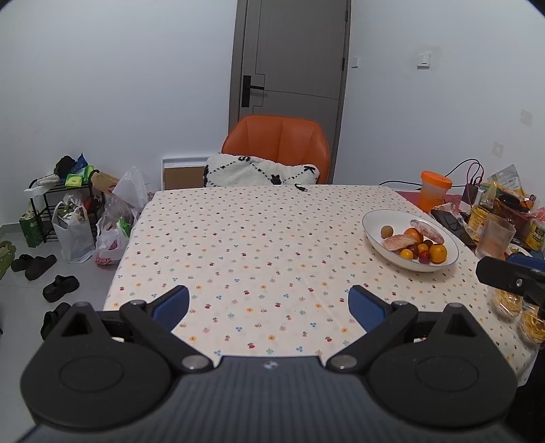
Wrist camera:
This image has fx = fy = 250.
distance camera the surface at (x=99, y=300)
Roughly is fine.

roughly 116 centimetres

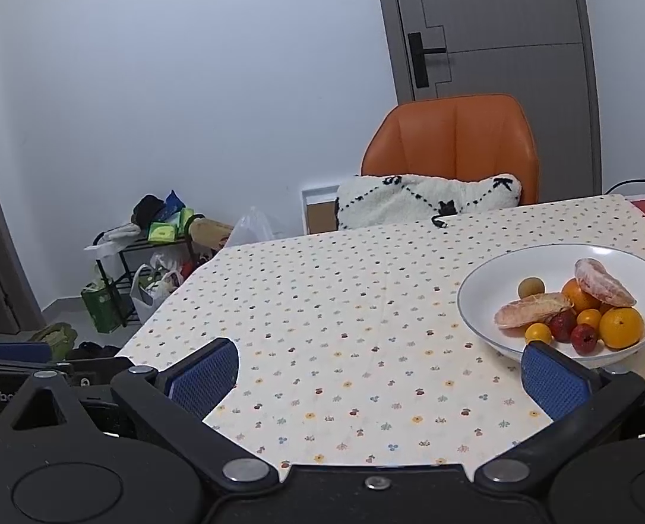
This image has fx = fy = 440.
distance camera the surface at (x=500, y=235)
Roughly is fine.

roughly 60 centimetres

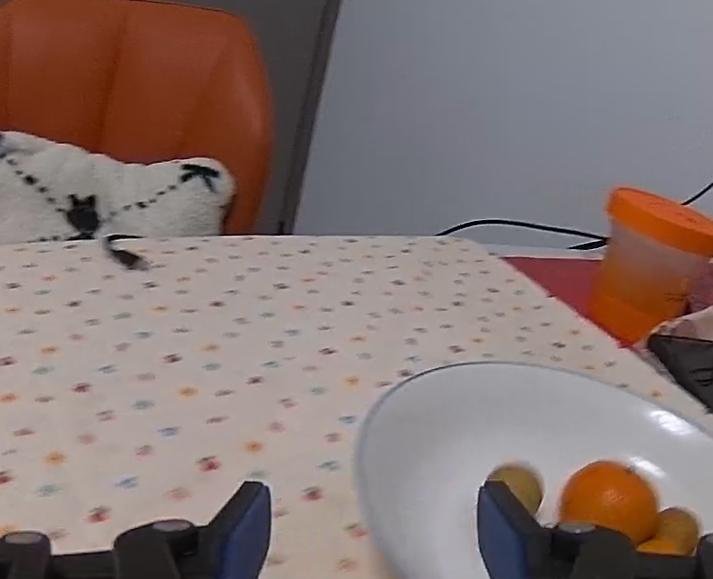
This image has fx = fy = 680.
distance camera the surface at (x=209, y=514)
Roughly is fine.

roughly 25 centimetres

